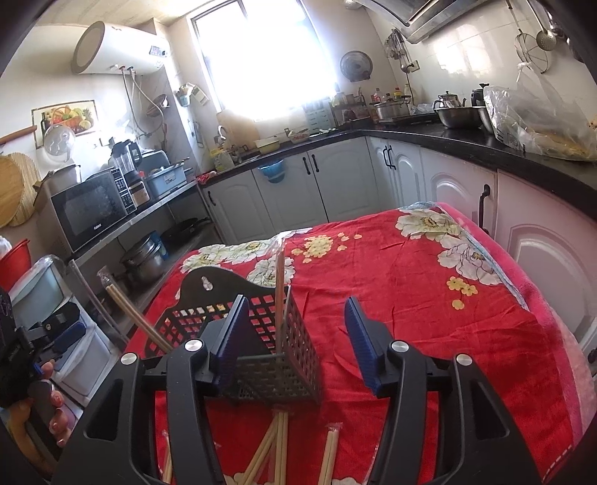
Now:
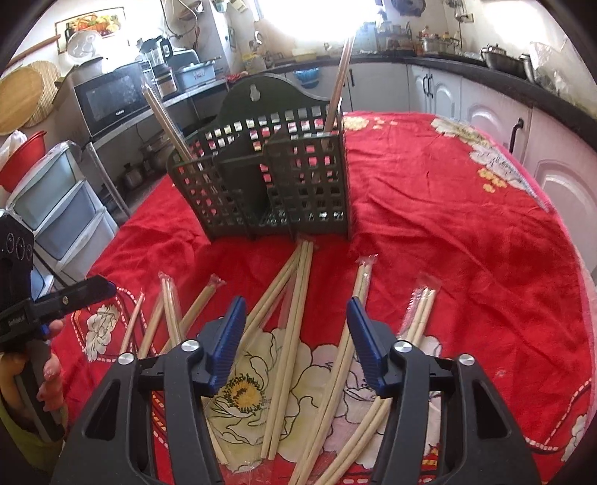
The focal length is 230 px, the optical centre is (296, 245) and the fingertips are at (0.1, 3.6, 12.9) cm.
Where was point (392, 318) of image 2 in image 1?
[358, 470]
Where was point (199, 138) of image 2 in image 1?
[168, 316]
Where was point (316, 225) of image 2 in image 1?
[287, 398]
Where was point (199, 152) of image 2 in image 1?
[172, 330]
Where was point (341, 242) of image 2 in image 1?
[312, 408]
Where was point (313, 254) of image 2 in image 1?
[289, 422]
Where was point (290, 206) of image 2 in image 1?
[261, 390]
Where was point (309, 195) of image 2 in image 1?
[275, 385]
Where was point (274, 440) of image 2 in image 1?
out of view
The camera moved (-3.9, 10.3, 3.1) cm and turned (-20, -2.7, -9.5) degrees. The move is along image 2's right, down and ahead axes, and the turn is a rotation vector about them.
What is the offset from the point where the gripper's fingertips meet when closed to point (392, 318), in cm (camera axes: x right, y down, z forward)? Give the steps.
Same point in image 1: (358, 470)
Lens distortion: significant, but it mostly cancels in the depth
Corrected for the turn = (358, 470) rotated by (20, 2.7, 9.5) degrees = (330, 356)
Shift in x = 330 - 392 = -62 px
Pixels from centre = 330 - 296 = 34 px
Depth = (focal length * move right - pixels from centre * move ahead) / shift = (230 * (-3.9) - 34 * 3.1) / (-62) = (-897 - 105.4) / (-62) = -1002.4 / (-62) = 16.2 cm
Right of the camera ≈ 7.5 cm
Down from the camera ≈ 5.7 cm
From the fingertips = (right, down, depth) - fingertips = (7.5, 5.7, 16.2) - (0.1, 3.6, 12.9) = (7.4, 2.1, 3.3) cm
Between the fingers? no
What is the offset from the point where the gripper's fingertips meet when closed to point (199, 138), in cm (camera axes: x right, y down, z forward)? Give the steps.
Same point in image 1: (168, 316)
Lens distortion: too large to triangulate
Estimated depth ≈ 23.6 cm
Right of the camera ≈ -11.7 cm
Down from the camera ≈ -12.7 cm
From the fingertips = (right, down, depth) - fingertips = (-11.7, -12.7, 23.6) - (0.1, 3.6, 12.9) = (-11.8, -16.3, 10.7) cm
Between the fingers? no
